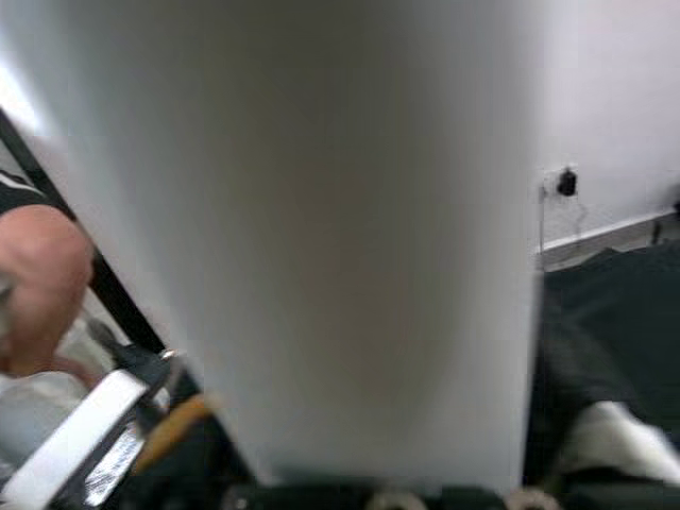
If I'm looking through this camera, how far away is the spot at column 486, row 209?
Answer: 1.8 in
So how far away from us is the spot at column 306, row 228 in this picture?
Answer: 2.0 in
how far away is the spot at column 165, row 490 from the spot at column 385, row 469
Answer: 1.4 in
what depth is the spot at column 385, row 469 at
Answer: 2.7 in
